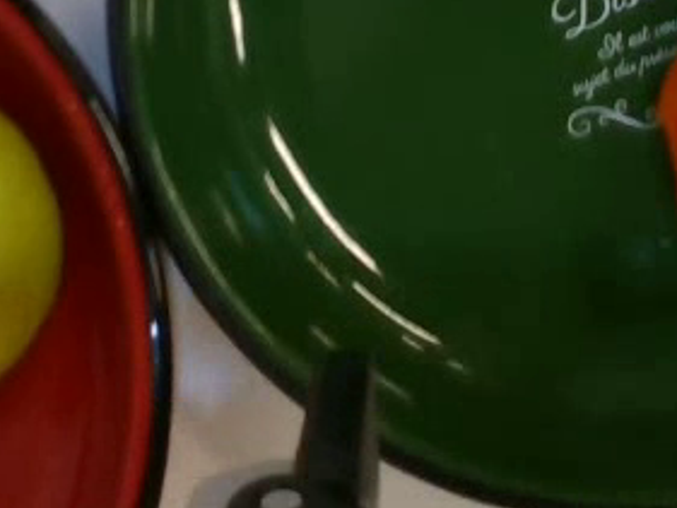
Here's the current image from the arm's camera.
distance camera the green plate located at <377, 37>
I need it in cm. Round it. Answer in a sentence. Relative to the camera, the green plate located at <377, 37> sits at a depth of 34 centimeters.
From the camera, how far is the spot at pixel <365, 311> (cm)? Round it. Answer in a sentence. The spot at pixel <365, 311> sits 33 centimeters from the camera.
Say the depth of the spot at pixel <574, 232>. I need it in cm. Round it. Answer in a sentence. In camera coordinates, the spot at pixel <574, 232> has a depth of 33 centimeters.
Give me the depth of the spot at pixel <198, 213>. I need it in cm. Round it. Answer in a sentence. The depth of the spot at pixel <198, 213> is 32 centimeters.
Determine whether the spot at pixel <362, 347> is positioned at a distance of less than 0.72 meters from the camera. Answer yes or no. yes
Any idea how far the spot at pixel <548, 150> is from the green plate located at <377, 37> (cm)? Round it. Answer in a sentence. Measured in 3D, the distance from the spot at pixel <548, 150> to the green plate located at <377, 37> is 5 centimeters.
